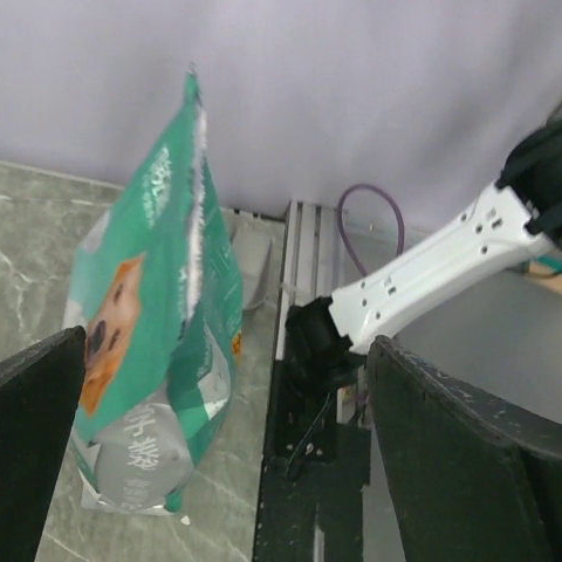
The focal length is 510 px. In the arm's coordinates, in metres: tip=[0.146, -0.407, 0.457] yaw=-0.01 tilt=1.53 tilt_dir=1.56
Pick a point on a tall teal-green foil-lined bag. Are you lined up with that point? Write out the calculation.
Tall teal-green foil-lined bag: at (155, 289)
Going straight down, the gripper lands at: (162, 561)
Gap right in the image ≈ -0.028 m
Gap up in the image ≈ 0.088 m
Image right, in the arm's axes = (cos(yaw), sin(yaw)) = (cos(-0.01), sin(-0.01)) = (1.000, -0.010)
Image up, in the arm's axes = (-sin(yaw), cos(yaw)) = (0.010, 1.000)
Move = gap right × image right + gap up × image up = -0.028 × (1.000, -0.010) + 0.088 × (0.010, 1.000) = (-0.027, 0.088) m
Goal = tip + move = (0.146, -0.407) + (-0.027, 0.088) = (0.119, -0.319) m
Distance to move = √((-0.027)² + 0.088²) = 0.092 m
Lined up (within 0.02 m)? 0.092 ≥ 0.02, so no
